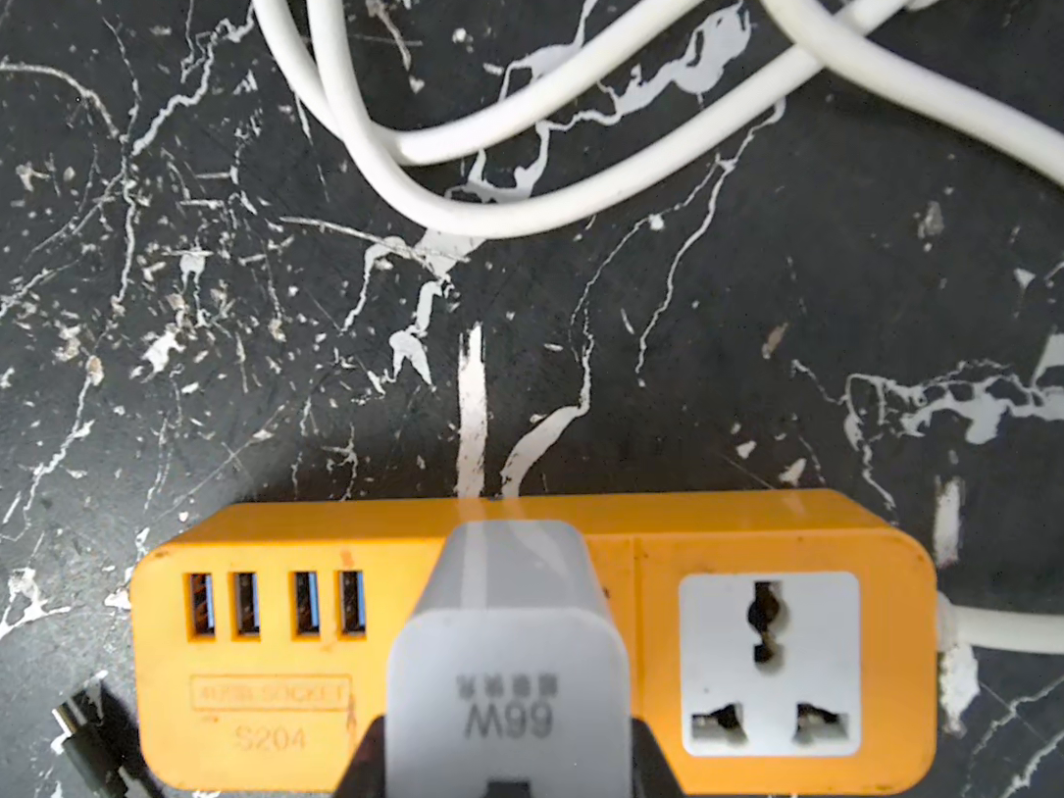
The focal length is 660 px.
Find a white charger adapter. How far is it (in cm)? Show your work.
Location: (510, 627)
Edges: (384, 739), (633, 739)
Apparent size = 633 − 384 = 249 px
Physical size ≈ 2.8 cm
Depth = focal length × physical size ÷ apparent size = 660 × 2.8 ÷ 249 = 7.4 cm
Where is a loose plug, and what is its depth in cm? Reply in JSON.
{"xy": [81, 717], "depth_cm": 17.0}
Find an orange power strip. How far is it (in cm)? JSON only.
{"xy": [276, 668], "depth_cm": 12.9}
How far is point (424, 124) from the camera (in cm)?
15.5
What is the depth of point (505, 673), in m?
0.075
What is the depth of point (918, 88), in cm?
14.0
